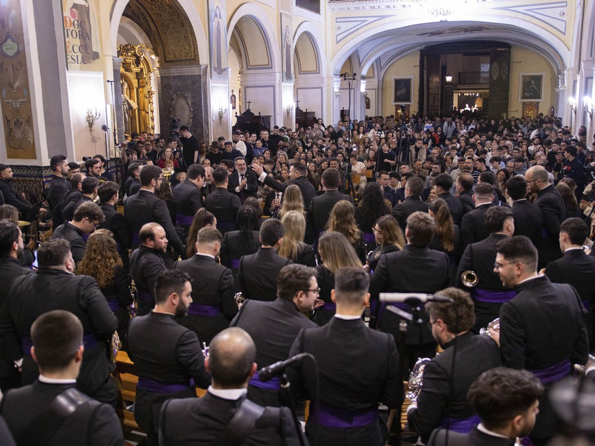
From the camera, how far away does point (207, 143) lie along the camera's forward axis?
47.9 feet

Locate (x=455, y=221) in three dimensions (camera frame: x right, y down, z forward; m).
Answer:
(1.66, -0.02, 6.03)

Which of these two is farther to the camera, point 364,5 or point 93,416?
point 364,5

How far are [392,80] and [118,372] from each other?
1208 inches

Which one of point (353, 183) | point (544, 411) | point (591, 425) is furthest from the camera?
point (353, 183)

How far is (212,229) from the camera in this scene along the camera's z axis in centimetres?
401

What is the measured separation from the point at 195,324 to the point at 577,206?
419cm

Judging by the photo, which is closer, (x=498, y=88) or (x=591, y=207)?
(x=591, y=207)

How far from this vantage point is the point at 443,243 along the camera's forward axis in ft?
17.0

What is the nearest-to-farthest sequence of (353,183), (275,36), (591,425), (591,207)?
(591,425) < (591,207) < (353,183) < (275,36)

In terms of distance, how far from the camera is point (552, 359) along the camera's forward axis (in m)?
3.11

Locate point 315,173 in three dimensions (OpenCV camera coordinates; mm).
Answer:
(296, -810, 9274)

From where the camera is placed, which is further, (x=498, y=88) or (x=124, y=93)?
(x=498, y=88)

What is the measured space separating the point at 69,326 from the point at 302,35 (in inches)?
799

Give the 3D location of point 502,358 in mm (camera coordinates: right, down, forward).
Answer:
(1079, 712, 3009)

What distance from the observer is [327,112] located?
74.6 feet

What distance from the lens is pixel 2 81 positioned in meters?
9.96

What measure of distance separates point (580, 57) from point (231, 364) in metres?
18.1

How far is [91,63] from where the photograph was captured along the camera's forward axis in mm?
10567

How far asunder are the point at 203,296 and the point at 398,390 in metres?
1.70

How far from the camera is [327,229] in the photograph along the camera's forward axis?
5278 mm

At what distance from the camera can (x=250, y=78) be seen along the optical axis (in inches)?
734

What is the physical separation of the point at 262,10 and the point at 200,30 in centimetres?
386
